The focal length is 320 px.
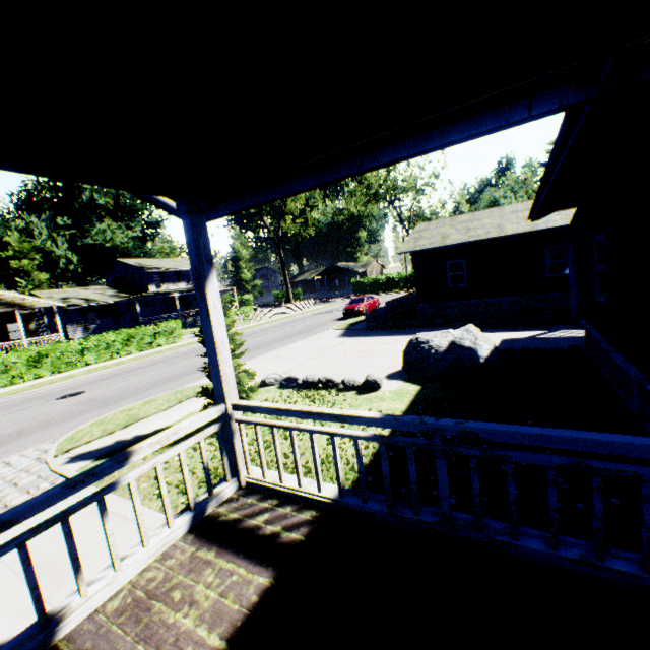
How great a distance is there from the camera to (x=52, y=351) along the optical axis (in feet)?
63.4

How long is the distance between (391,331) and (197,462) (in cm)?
1384

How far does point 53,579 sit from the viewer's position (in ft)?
14.1

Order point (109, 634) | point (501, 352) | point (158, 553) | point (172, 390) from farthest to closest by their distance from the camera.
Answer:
point (172, 390) > point (501, 352) > point (158, 553) > point (109, 634)

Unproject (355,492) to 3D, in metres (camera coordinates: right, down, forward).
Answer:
(0.34, 1.81, 3.52)

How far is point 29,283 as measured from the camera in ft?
144

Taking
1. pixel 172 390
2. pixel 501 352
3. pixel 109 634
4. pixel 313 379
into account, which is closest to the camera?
pixel 109 634

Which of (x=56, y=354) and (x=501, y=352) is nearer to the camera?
(x=501, y=352)

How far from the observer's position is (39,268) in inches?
1965

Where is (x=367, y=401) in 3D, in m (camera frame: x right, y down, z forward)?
(1.15, 2.09, 8.86)

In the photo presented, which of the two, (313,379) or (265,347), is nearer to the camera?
(313,379)

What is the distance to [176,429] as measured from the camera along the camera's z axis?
335 centimetres

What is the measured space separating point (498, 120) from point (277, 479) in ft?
13.6

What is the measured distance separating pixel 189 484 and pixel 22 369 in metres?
21.2

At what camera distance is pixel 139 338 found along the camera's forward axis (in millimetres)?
23688

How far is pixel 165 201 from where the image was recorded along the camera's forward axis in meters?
4.00

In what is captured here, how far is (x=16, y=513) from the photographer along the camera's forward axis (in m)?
2.28

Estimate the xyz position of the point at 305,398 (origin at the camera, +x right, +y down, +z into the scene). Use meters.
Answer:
(-0.59, 2.21, 9.75)

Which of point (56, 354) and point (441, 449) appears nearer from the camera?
point (441, 449)

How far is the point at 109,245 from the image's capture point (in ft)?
167

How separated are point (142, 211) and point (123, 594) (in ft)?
238

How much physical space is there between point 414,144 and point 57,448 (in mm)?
10544

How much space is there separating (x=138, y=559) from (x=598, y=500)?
3.78 metres
